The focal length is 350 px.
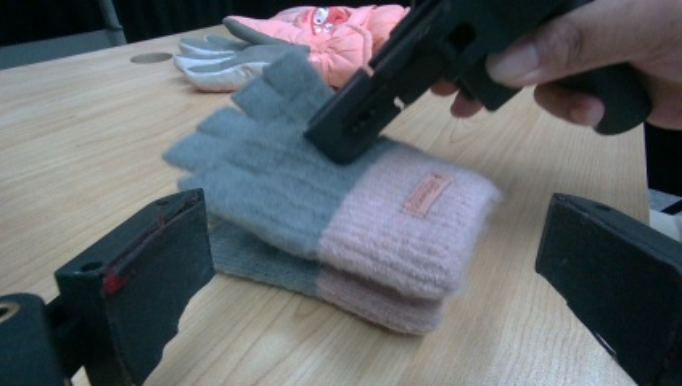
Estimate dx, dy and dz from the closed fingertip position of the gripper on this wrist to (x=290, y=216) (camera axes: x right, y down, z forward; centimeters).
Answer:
(-3.0, 0.2, 3.0)

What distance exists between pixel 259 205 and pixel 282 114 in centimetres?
5.4

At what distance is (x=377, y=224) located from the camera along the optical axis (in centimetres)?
13.5

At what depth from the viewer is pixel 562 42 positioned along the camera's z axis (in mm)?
124

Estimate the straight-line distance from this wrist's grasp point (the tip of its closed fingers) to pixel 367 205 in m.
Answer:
0.03

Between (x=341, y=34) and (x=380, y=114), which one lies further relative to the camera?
(x=341, y=34)

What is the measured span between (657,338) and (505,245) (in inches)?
4.78

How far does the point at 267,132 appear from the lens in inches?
6.67

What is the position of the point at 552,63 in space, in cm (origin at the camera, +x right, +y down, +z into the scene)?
(7.8, -4.8, 12.8)

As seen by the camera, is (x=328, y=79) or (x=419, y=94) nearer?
(x=419, y=94)

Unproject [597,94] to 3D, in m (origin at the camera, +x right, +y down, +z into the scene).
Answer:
(0.114, -0.044, 0.155)

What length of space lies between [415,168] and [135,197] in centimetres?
16.7

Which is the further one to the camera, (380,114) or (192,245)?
(380,114)

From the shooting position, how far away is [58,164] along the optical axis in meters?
0.24

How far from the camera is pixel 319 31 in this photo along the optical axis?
408 millimetres

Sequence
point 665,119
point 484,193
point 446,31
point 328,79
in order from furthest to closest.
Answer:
point 328,79 > point 665,119 > point 484,193 > point 446,31

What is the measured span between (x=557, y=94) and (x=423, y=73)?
8.2cm

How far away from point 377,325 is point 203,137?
124mm

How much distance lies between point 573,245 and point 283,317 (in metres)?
0.11

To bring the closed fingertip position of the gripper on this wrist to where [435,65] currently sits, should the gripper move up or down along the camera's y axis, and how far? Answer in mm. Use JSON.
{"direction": "up", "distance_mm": 53}

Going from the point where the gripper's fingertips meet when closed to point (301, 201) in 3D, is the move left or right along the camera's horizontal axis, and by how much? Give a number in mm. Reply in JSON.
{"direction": "left", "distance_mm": 26}

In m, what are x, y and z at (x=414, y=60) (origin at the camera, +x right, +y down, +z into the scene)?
(0.026, -0.048, 0.126)

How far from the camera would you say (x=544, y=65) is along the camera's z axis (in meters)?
0.13

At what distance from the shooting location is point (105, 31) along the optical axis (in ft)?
4.62

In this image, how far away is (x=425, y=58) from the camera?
12.3cm

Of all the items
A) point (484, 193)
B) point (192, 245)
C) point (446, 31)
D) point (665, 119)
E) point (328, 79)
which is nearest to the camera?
point (192, 245)

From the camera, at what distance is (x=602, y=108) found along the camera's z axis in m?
0.16
